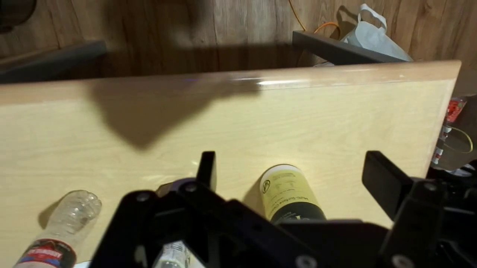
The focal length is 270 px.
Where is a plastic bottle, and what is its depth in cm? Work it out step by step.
Pixel: (50, 252)
Endpoints: (46, 225), (77, 248)
Apparent size = sqrt((77 - 46)**2 + (248 - 225)**2) = 39 px
Real size ~ 5.6 cm
Depth = focal length * real size / apparent size = 270 * 5.6 / 39 = 38.8 cm
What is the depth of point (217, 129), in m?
0.442
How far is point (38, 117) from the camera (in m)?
0.408
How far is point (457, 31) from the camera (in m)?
1.218
